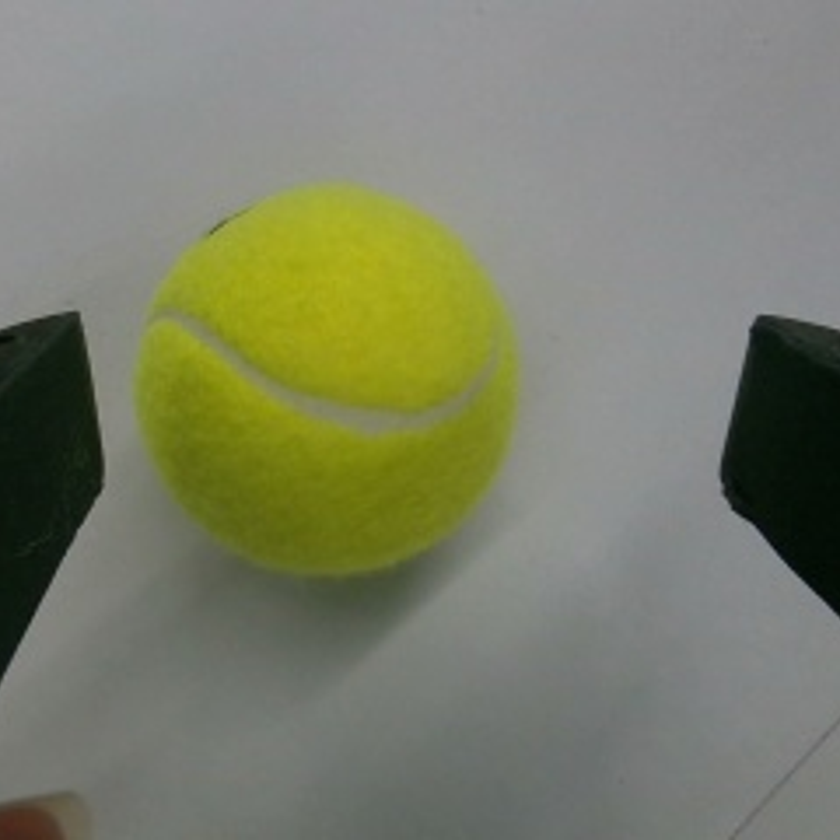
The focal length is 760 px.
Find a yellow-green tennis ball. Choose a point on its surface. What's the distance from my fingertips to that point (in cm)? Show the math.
Where the fingertips would meet: at (397, 387), depth: about 10.8 cm
Yellow-green tennis ball: at (330, 362), depth: about 10.5 cm
Ahead = object depth - fingertip depth = 10.5 - 10.8 = -0.3 cm
Right of the fingertips: about -0.9 cm
Down from the fingertips: about -0.3 cm
Total distance = sqrt(ahead^2 + right^2 + down^2) = sqrt((-0.3)^2 + (-0.9)^2 + (-0.3)^2) = 1.0 cm
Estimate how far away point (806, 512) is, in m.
0.086
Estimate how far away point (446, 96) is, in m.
0.199
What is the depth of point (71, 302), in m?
0.170
